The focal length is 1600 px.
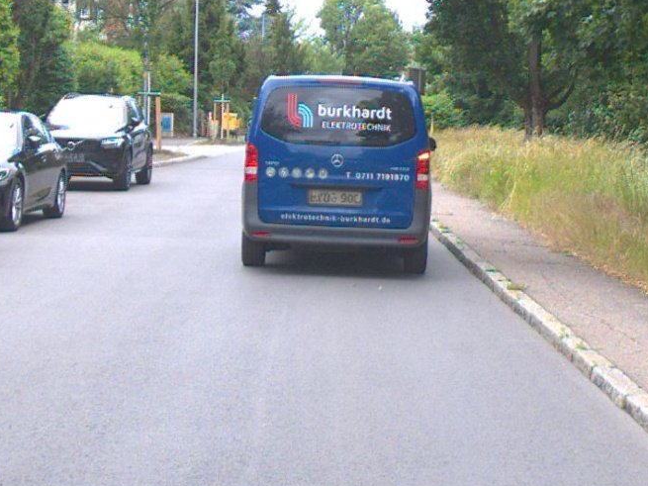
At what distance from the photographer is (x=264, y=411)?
8341 millimetres

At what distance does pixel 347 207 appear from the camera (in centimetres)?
1485

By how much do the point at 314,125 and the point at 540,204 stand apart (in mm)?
7428

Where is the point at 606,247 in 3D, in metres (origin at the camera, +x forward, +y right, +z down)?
(17.04, 3.01, 0.04)

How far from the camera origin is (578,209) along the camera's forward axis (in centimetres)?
1863

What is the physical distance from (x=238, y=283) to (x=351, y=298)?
4.67 ft

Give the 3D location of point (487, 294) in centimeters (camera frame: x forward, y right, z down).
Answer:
(1434, 146, 43)

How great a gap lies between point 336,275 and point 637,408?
23.2 feet

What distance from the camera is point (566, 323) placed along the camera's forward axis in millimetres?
11576

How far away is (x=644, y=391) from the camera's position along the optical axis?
8694mm

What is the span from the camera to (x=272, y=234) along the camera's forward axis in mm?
14849

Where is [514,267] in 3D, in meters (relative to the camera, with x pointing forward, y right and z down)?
(15.72, 1.88, 0.22)

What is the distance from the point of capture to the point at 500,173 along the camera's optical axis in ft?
85.9

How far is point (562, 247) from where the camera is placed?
18.9 metres

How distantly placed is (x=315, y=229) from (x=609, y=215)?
16.3 ft

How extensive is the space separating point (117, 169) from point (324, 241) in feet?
51.2

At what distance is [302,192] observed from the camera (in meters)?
14.9
